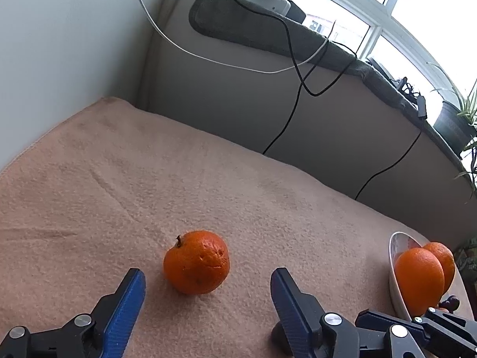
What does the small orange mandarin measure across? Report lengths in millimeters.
39
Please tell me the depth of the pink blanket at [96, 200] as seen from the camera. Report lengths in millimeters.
171
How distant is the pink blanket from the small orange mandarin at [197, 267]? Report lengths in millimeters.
98
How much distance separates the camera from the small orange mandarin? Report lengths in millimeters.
130
